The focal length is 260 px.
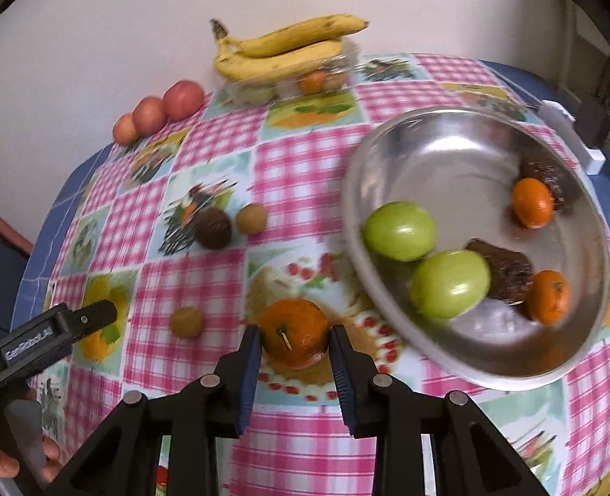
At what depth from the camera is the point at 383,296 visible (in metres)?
0.132

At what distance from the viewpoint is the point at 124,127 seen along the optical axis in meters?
0.384

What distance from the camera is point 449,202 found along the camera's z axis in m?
0.185

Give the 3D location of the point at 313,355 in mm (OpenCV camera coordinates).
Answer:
(4, 51, 115)

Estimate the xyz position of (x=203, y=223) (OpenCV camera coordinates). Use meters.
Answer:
(-0.083, -0.021, 0.200)

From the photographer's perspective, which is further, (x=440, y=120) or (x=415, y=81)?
(x=415, y=81)

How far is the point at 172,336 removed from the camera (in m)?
0.185

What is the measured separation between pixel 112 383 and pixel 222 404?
21.0 cm

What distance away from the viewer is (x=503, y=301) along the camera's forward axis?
5.45 inches

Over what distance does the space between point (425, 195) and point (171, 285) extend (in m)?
0.234

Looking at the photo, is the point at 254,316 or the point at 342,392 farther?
the point at 254,316

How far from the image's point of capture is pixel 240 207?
0.762ft

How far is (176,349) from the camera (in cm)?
17.9

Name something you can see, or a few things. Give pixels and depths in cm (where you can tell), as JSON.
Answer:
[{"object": "small brown fruit", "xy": [186, 322], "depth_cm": 16.9}, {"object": "metal bowl", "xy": [429, 145], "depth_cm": 20.5}, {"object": "clear plastic box", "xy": [294, 84]}, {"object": "dark round fruit", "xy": [212, 228], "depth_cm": 19.6}]

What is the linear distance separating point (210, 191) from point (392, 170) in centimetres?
18.0

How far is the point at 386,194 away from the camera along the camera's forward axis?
0.193 meters

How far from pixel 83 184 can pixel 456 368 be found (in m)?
0.710
